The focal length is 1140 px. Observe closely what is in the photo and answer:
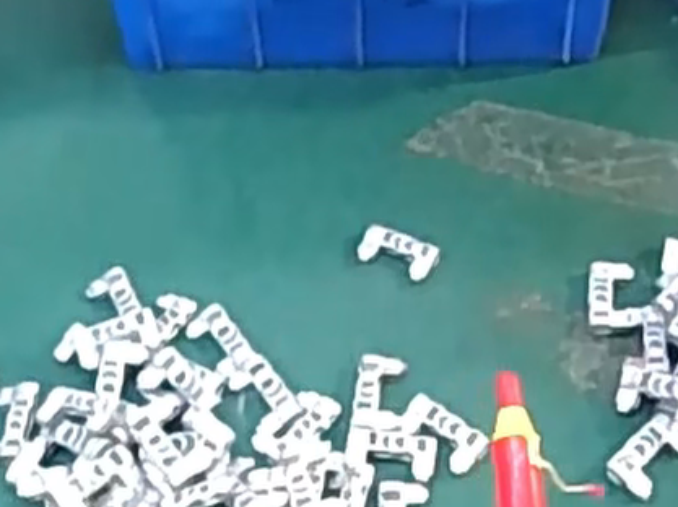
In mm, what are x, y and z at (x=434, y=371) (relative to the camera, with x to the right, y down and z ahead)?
(34, 42, 410)

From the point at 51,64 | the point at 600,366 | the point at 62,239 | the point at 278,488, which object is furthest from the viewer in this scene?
the point at 51,64

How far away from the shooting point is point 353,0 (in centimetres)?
49.7

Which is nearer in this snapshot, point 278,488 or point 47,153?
point 278,488

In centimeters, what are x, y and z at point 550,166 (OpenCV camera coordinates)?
(8.9, -3.7, 47.6)

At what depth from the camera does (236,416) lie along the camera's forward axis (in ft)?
1.31

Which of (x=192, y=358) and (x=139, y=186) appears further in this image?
(x=139, y=186)

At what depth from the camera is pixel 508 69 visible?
1.699 ft

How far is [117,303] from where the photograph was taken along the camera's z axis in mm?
433

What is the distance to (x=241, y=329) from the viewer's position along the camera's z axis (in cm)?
42.2

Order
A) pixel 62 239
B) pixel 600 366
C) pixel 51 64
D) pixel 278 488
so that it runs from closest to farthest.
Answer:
pixel 278 488, pixel 600 366, pixel 62 239, pixel 51 64

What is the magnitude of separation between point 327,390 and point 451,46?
188mm

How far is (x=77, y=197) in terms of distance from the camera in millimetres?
475

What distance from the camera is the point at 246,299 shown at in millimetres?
435

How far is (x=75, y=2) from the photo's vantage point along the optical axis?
570 mm

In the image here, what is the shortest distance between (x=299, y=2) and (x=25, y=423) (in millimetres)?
219

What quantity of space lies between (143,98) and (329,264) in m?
0.14

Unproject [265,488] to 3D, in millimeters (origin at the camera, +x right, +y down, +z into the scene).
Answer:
(-24, 76, 372)

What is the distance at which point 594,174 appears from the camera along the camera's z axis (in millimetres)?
473

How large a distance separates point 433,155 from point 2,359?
0.19 meters

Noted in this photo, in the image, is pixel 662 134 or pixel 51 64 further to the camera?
pixel 51 64

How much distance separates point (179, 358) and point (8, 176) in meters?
0.14

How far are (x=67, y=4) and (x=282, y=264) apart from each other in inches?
8.32
